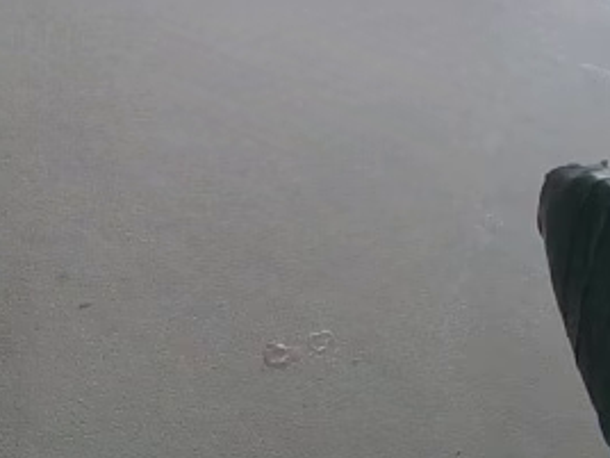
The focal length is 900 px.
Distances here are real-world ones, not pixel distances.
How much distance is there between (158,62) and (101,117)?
2.2cm

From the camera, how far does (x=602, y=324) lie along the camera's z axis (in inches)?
3.76

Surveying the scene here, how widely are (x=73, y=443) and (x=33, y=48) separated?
0.271ft

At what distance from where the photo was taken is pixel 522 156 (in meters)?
0.21

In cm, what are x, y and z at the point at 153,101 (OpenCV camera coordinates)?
(-3.0, -2.5, 17.7)

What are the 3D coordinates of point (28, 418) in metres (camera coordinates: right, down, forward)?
(-0.040, 0.027, 0.127)

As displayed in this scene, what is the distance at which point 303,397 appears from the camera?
0.15m

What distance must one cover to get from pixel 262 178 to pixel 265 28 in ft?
0.15

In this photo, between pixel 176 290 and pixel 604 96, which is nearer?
pixel 176 290

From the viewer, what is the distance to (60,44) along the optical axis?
6.91 inches

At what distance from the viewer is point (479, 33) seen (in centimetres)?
23.8

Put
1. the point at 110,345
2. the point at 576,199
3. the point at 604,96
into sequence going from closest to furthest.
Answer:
1. the point at 576,199
2. the point at 110,345
3. the point at 604,96

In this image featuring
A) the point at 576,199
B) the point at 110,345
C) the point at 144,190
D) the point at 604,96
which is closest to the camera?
the point at 576,199

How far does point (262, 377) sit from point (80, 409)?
0.03 metres

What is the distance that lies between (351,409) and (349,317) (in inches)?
0.69

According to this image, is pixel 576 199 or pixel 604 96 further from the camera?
pixel 604 96

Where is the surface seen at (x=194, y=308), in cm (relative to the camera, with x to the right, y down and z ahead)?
(-1.9, 1.3, 15.1)

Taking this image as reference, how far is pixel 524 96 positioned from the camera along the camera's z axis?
0.23 meters

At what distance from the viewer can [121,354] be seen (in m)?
0.14

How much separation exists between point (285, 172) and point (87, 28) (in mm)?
52

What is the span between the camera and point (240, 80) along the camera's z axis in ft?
0.62

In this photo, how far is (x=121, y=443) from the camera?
0.431 feet
